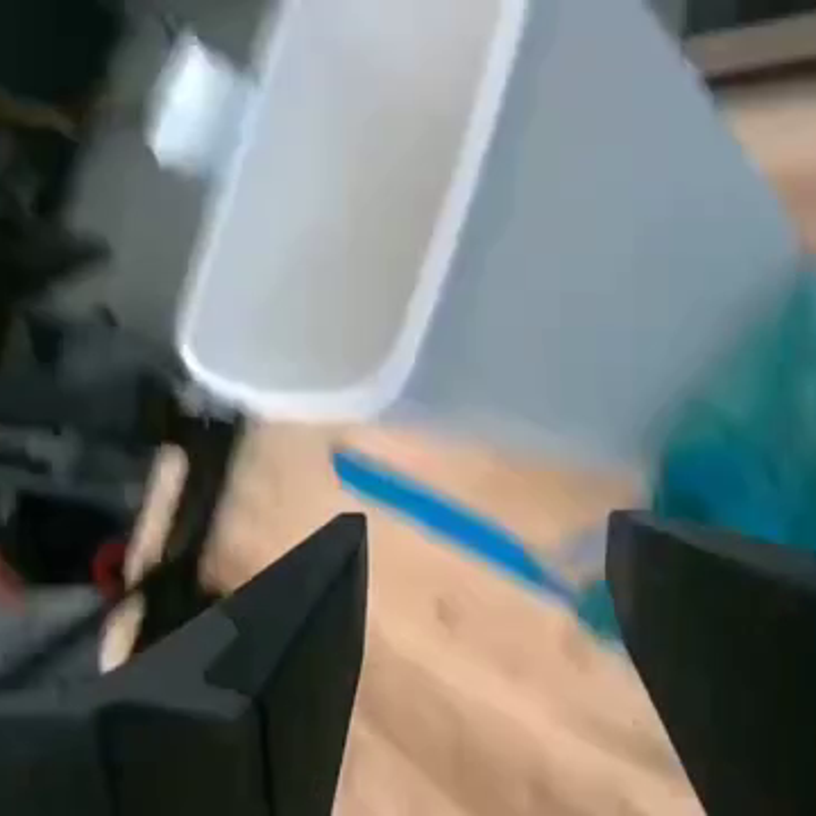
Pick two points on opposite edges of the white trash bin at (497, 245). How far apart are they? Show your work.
Physical size: about 32.0 cm
Edge pixels: (221, 176), (793, 256)
Size in the image = sqrt((793 - 221)^2 + (256 - 176)^2) = 578 px
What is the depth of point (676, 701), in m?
0.085
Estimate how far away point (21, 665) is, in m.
0.746
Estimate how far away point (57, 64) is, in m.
4.274
